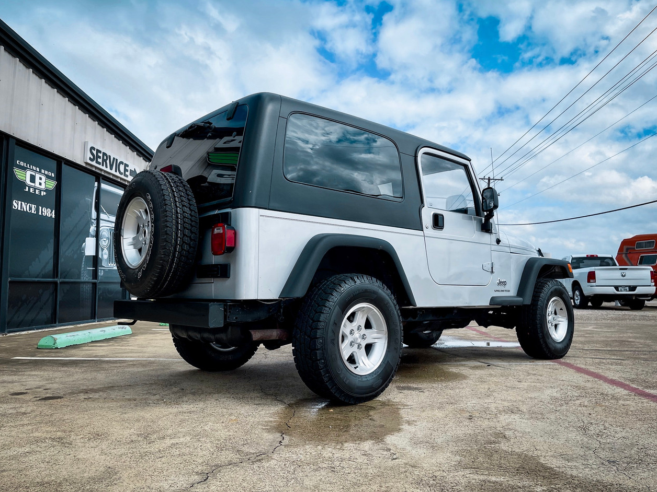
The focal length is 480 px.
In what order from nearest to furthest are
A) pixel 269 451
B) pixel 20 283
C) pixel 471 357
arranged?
pixel 269 451 → pixel 471 357 → pixel 20 283

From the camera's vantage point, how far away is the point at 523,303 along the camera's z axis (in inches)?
206

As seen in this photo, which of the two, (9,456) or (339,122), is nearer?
(9,456)

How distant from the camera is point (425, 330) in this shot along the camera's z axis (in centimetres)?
482

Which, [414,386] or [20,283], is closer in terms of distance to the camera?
[414,386]

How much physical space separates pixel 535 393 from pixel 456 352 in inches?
98.6

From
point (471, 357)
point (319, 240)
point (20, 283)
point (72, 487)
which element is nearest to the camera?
point (72, 487)

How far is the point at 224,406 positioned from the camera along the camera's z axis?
11.1ft

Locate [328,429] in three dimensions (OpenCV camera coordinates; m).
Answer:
(0.00, 1.09, 2.85)

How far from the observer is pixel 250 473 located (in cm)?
216

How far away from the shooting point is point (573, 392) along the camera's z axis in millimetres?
3833

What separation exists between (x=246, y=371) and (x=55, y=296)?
584 centimetres

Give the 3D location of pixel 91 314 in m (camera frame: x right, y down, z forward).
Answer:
(-4.99, 1.45, 10.13)

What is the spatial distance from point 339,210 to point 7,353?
4713 millimetres

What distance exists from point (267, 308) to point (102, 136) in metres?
9.00

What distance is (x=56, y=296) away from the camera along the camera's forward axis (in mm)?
8890

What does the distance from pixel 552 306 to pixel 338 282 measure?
135 inches

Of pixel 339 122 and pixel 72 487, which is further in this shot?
pixel 339 122

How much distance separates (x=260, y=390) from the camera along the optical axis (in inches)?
154

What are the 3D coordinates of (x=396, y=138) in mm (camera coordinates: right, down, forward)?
(614, -975, 4356)

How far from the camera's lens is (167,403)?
3434mm

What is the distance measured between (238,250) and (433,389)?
2052 mm

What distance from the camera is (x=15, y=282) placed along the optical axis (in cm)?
791
